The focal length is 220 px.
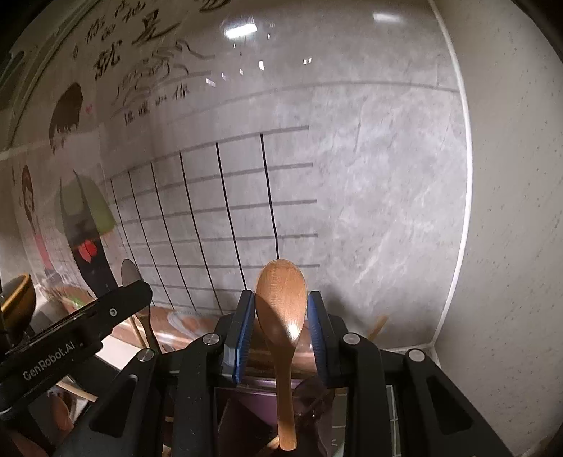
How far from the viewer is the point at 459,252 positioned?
0.546 ft

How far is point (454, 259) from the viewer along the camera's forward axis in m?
0.171

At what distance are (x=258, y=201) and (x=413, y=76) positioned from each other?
17.6 centimetres

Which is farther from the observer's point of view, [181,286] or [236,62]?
[181,286]

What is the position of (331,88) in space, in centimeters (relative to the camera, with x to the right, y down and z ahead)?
(3.8, -11.0, 14.6)

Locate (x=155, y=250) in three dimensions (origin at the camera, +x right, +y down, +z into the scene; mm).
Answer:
(-151, 24, 236)

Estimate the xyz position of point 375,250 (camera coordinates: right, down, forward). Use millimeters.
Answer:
(84, 19, 186)

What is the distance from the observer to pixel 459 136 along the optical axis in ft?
0.436

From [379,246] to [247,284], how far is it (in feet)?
0.450

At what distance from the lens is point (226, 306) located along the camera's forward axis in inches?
9.63

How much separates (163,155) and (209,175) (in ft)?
0.190

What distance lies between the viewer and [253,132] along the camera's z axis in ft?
0.559

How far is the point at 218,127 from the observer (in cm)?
17.3

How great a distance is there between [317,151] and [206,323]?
0.806ft

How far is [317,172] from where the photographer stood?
6.80 inches

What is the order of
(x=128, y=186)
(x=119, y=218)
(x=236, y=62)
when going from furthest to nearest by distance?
(x=119, y=218) > (x=128, y=186) > (x=236, y=62)

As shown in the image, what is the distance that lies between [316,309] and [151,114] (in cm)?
23.0

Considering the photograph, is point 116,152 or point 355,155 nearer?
point 355,155

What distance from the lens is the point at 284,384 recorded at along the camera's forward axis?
0.089m

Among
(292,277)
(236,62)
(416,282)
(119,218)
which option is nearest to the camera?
(292,277)

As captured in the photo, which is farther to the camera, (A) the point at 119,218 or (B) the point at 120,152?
(A) the point at 119,218

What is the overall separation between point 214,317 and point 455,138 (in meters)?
0.327

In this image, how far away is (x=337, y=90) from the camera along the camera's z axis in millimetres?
146
